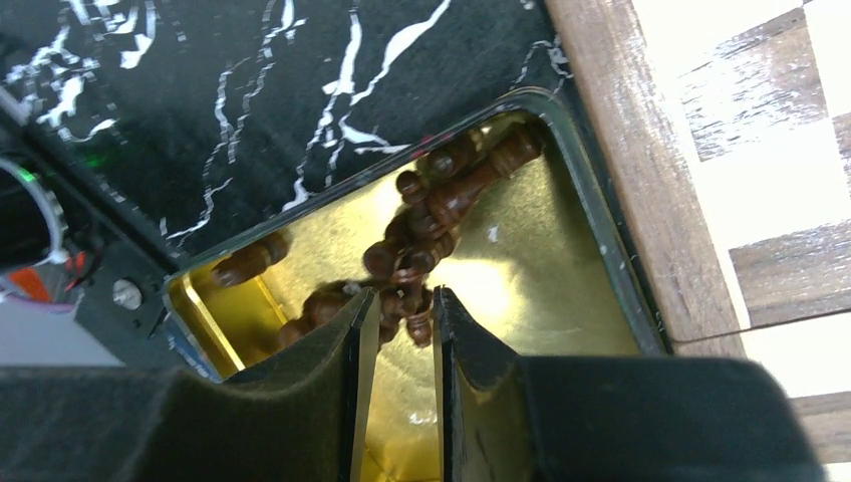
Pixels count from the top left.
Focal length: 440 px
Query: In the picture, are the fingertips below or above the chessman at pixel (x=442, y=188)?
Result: In the picture, the fingertips are below the chessman at pixel (x=442, y=188).
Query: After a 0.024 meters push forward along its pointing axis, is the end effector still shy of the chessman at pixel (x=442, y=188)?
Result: Yep
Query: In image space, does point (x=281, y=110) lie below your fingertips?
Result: Nope.
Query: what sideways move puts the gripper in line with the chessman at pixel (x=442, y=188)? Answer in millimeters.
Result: From here, 14 millimeters right.
